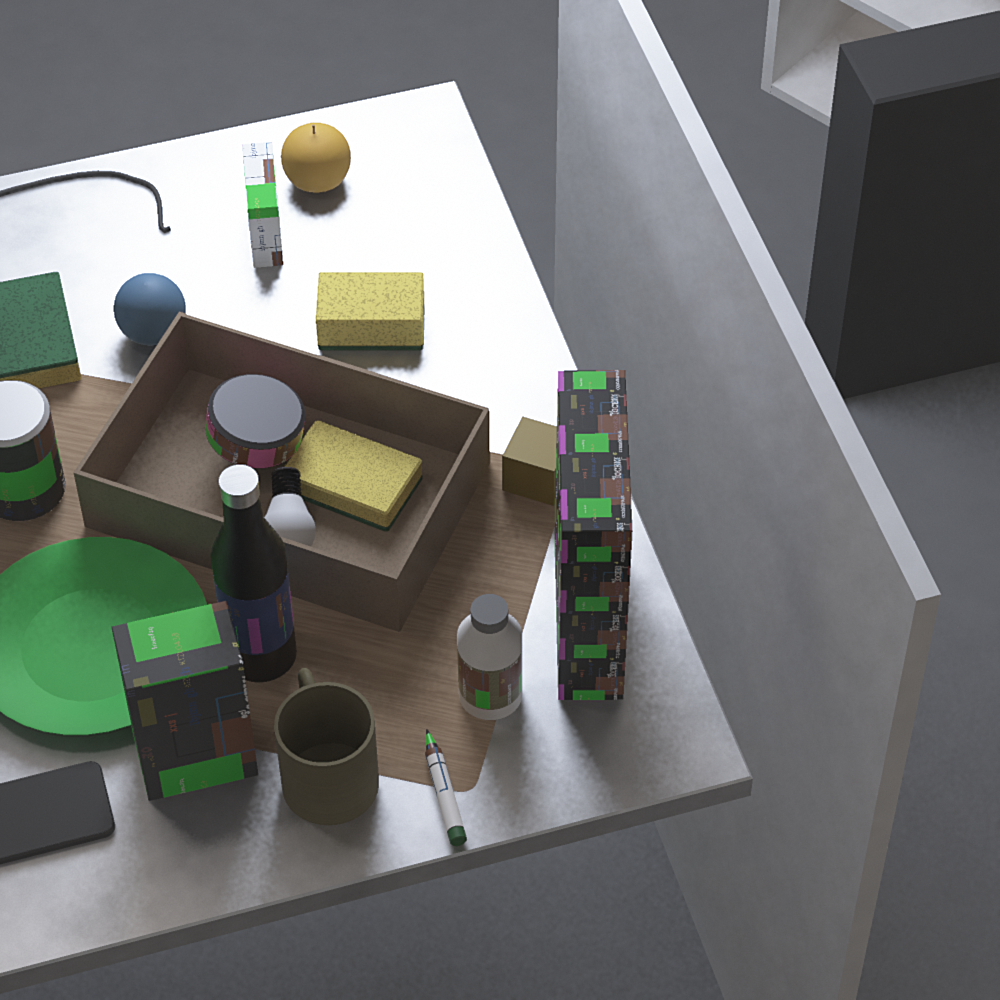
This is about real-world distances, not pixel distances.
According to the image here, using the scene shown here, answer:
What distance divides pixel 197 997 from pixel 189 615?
3.386ft

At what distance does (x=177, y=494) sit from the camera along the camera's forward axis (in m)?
2.330

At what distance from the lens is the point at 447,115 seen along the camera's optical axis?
2633 mm

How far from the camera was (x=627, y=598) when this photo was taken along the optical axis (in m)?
2.085

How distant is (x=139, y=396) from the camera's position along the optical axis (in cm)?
232.9

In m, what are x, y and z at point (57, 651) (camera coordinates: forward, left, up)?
(2.224, 0.371, -0.127)

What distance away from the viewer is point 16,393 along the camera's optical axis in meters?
2.262

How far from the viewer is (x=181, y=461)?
235.3 centimetres

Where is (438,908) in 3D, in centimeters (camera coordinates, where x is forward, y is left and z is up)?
(303.9, 7.0, -46.8)

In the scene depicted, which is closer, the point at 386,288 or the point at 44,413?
the point at 44,413

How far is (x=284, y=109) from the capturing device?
3867 millimetres

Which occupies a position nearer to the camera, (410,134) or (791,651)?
(791,651)

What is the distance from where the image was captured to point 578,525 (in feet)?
6.628

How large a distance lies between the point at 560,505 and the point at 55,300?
0.627 m

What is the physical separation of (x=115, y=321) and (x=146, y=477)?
7.66 inches

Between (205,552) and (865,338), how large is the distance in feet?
4.560

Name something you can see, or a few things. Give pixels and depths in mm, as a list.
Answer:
- bottle (490,659): 2118 mm
- plate (74,629): 2238 mm

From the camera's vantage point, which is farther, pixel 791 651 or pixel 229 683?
pixel 791 651
